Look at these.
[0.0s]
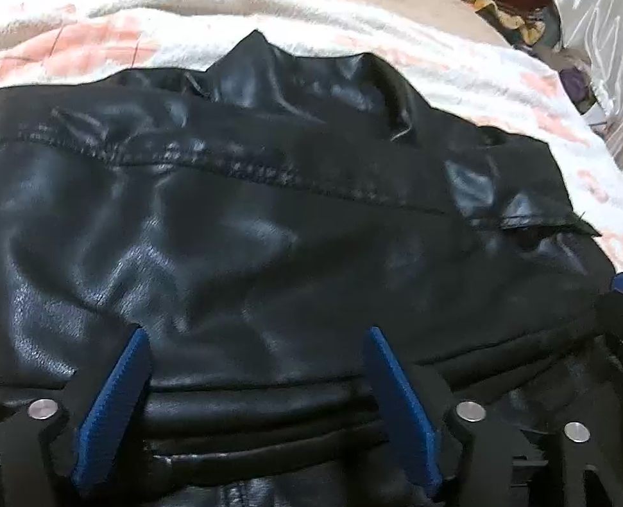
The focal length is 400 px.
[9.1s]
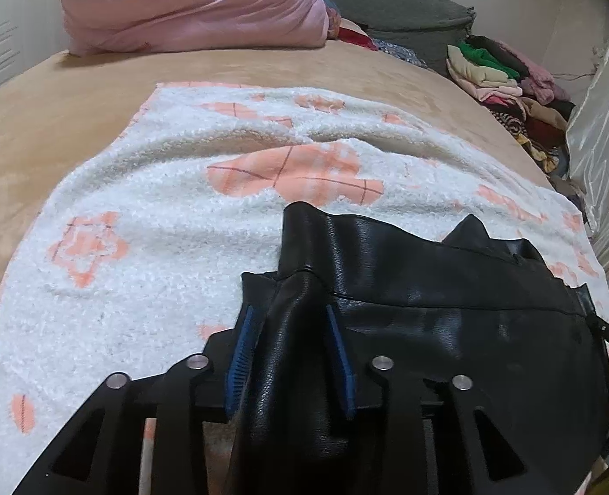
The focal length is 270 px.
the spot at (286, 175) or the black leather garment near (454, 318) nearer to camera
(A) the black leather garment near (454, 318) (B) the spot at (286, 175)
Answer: A
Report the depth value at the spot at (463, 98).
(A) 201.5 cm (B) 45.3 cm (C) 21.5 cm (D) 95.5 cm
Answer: D
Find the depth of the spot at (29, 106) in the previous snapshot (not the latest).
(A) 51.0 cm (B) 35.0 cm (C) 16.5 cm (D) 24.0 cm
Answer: C
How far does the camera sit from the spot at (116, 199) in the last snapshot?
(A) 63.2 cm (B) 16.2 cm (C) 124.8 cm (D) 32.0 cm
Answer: B
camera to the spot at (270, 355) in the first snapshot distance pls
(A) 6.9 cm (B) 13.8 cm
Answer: B
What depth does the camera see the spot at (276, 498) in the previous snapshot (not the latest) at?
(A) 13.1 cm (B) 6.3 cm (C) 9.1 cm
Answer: A
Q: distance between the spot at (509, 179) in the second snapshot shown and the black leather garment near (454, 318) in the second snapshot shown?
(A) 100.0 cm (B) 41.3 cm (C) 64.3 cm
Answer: B
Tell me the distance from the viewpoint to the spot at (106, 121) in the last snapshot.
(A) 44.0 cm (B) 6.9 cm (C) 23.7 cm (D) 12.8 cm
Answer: C
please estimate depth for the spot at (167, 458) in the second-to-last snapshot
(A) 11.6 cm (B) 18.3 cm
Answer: A
